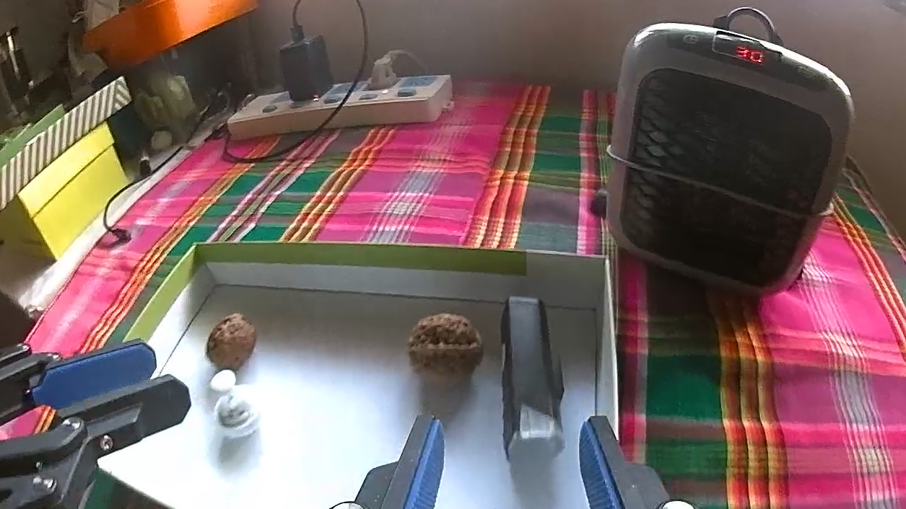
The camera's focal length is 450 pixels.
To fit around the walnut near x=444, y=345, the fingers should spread 31 mm.
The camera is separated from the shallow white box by 224 mm.
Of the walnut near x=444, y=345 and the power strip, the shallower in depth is the walnut.
